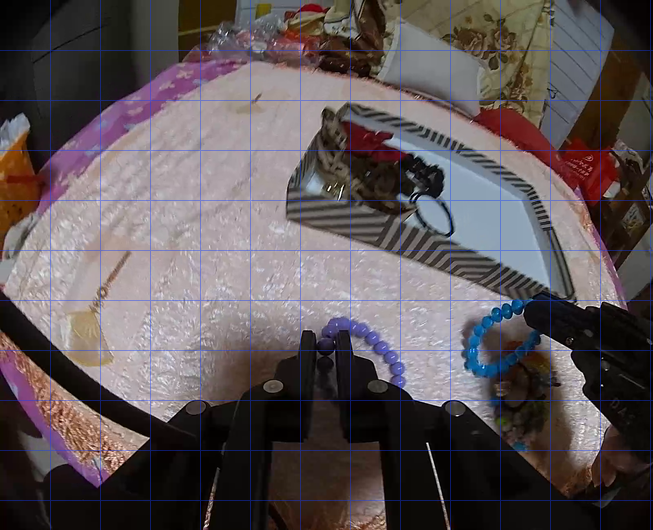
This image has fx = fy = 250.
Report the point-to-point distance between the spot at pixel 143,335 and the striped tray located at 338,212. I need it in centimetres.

16.6

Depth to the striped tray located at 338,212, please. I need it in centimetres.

18.1

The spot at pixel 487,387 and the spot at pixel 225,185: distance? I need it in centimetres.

29.2

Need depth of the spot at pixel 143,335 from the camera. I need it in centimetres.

13.4

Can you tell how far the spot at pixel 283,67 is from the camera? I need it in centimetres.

48.0

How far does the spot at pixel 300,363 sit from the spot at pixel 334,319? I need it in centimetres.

7.4

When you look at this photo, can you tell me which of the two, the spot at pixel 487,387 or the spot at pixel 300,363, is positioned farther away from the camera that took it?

spot at pixel 487,387

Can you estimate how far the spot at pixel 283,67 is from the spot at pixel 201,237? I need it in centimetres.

58.9

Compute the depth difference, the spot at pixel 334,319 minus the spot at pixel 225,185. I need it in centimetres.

-5.2

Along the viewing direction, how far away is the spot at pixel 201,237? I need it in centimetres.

18.2

